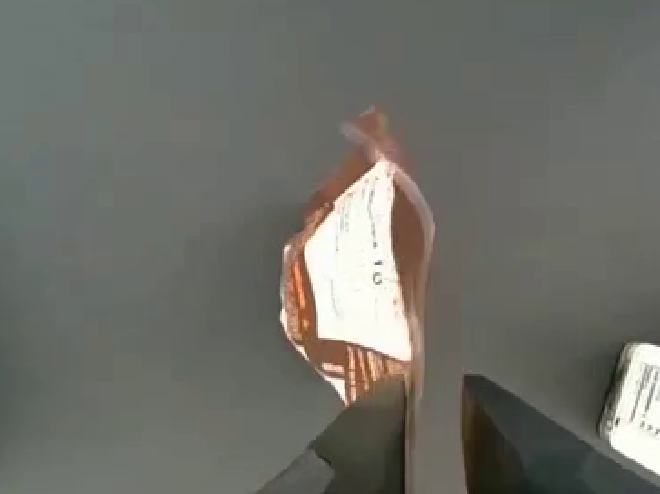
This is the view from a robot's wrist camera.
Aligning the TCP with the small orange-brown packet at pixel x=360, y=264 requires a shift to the left.
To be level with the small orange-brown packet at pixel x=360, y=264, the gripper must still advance 0.02 m.
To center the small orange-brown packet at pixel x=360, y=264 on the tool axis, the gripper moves 0.01 m to the left and 0.02 m up.
